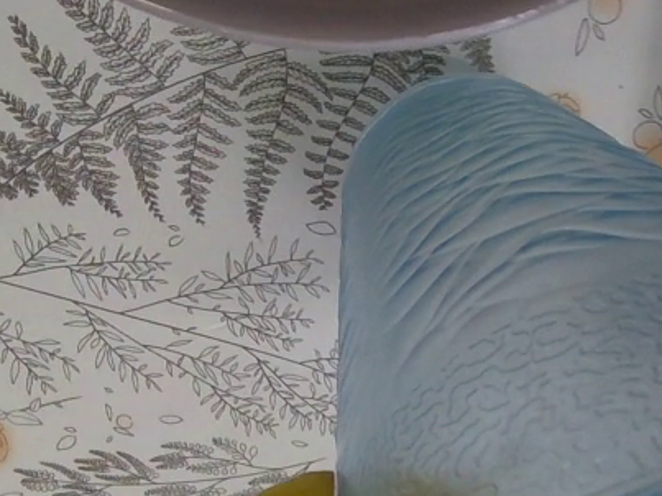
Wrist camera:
From where the picture was taken, point <273, 317> is about 216 mm away.
Between point <467, 229> and point <105, 460>, the object deeper in the scene is point <105, 460>.
Ranking point <427, 245> and point <247, 183> by depth, the farther comes out as point <247, 183>.
The depth of point <383, 440> is 72 mm.
The distance between the lens and point <89, 329> is 215 mm.
